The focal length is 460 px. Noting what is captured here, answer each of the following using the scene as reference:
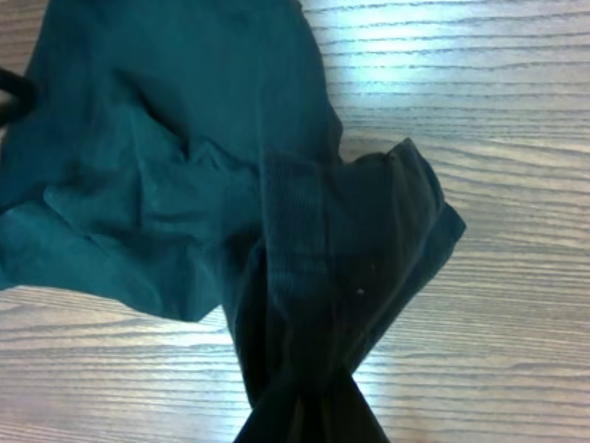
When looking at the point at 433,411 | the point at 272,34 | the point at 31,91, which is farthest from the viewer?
the point at 433,411

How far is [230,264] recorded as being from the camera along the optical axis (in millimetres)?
338

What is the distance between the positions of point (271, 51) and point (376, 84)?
7.5 cm

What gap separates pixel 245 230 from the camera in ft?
1.105

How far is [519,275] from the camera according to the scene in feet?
1.057

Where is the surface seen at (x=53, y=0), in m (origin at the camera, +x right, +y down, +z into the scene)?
(-0.169, -0.155, 0.321)

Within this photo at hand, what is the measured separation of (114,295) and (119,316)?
0.026m

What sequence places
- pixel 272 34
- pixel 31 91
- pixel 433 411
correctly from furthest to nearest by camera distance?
1. pixel 433 411
2. pixel 272 34
3. pixel 31 91

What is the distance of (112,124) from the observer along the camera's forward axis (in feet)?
1.100

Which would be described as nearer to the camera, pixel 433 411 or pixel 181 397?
pixel 433 411

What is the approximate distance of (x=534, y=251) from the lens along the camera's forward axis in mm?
316

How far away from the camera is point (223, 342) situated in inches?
14.72

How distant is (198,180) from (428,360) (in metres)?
0.223

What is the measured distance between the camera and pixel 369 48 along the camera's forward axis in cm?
30.1

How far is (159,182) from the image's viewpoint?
0.338 metres

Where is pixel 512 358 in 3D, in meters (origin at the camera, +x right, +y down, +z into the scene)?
(0.165, 0.103, 0.338)

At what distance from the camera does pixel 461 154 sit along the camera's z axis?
0.308m

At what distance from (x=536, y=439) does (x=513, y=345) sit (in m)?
0.085

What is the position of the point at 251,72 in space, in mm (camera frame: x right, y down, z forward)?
(-30, -103, 314)

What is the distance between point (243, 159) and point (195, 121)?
0.145 ft

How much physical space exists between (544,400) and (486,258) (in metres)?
0.125

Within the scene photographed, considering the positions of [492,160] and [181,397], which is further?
[181,397]

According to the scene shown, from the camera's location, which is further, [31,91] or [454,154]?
[454,154]
